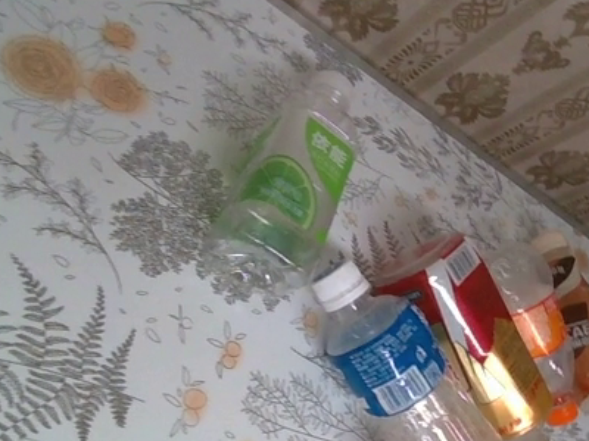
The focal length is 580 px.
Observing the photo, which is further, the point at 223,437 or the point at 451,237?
the point at 451,237

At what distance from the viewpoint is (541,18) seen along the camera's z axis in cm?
45.7

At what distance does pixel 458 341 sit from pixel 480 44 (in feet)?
0.87

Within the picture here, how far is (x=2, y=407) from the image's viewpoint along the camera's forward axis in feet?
0.83

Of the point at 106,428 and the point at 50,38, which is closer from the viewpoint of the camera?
the point at 106,428

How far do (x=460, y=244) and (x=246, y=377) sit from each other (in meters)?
0.17

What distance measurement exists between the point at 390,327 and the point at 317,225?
7.2 cm

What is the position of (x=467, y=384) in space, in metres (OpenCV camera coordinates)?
(0.115, 0.109, 0.371)

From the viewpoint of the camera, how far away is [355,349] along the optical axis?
324 mm

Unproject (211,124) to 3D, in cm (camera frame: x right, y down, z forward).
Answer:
(-5.3, -6.1, 37.7)

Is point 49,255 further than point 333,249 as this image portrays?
No

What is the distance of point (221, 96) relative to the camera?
390 millimetres

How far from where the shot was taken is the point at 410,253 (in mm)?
418

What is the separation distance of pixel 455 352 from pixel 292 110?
18.7 centimetres

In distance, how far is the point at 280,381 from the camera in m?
0.34

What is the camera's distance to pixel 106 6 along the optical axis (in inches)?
14.27

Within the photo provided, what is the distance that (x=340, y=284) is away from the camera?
33.7cm

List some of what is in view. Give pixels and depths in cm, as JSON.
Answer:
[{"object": "green-label bottle", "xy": [284, 190], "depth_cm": 31.8}]
